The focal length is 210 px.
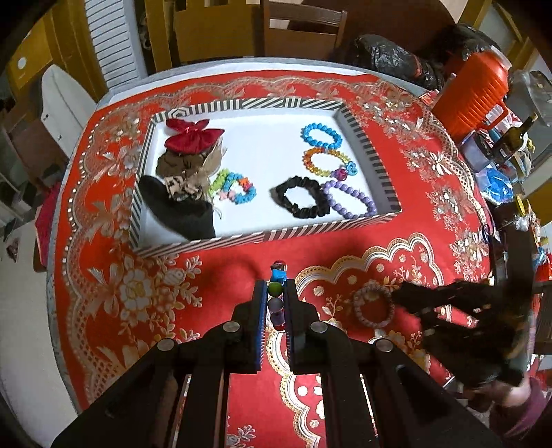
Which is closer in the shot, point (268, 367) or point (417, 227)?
point (268, 367)

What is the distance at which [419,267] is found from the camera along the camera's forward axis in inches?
9.92

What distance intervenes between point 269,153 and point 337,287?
0.654 ft

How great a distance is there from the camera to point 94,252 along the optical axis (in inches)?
7.97

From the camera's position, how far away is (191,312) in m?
0.200

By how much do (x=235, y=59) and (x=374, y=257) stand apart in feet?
1.833

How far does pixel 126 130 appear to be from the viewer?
0.283 meters

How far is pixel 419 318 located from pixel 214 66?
0.604 m

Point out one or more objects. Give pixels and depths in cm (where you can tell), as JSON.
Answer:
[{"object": "brown braided bracelet", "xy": [374, 307]}, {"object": "multicoloured bead bracelet", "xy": [276, 296]}, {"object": "striped tray", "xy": [262, 237], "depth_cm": 21.7}, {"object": "red tablecloth", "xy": [220, 275], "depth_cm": 21.9}]

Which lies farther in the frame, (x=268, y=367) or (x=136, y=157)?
(x=136, y=157)

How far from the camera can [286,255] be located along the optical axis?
0.236m

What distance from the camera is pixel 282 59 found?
0.433 meters

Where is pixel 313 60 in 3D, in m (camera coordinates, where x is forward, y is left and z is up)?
(0.457, -0.108, 0.491)

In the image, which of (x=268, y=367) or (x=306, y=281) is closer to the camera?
(x=268, y=367)

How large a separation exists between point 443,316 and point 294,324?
11.92 inches

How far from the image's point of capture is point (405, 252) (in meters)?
0.258

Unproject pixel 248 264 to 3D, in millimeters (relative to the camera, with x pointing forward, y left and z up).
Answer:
(227, 30, -36)

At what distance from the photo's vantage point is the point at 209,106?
0.276 m
